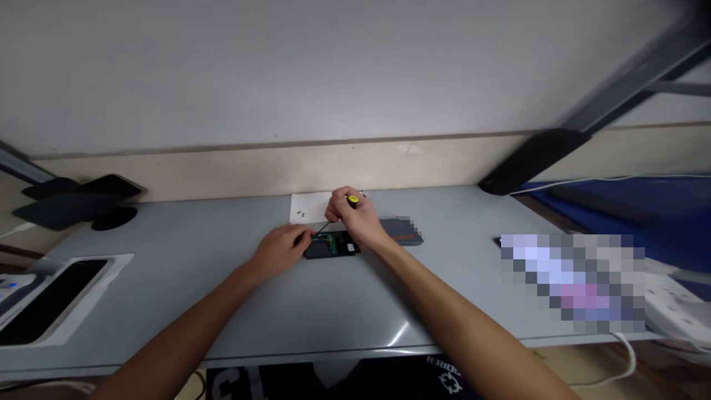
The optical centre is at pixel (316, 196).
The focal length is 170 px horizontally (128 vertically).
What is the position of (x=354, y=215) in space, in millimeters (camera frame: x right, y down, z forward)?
(56, 37, 253)

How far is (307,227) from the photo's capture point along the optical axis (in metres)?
0.345

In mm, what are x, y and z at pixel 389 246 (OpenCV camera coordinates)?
(105, 94, 249)

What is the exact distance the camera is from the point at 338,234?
1.209 ft

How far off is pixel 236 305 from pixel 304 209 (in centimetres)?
26.1

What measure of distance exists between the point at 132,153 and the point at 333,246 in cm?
51.3

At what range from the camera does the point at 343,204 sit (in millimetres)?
250

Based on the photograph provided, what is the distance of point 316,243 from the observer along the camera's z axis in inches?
13.93

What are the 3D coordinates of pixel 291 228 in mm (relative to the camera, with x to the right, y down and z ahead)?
(-47, 81, 330)

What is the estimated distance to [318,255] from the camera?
33.3 centimetres

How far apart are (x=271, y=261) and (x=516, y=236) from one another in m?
0.445

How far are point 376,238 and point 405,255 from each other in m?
0.048

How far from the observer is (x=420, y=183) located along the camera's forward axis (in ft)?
1.565

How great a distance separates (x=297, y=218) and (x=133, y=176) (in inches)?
16.05

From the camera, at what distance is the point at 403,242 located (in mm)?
337

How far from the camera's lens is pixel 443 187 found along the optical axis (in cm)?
49.4

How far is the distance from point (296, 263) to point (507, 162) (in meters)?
0.569

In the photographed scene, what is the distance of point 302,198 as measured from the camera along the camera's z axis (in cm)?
46.1
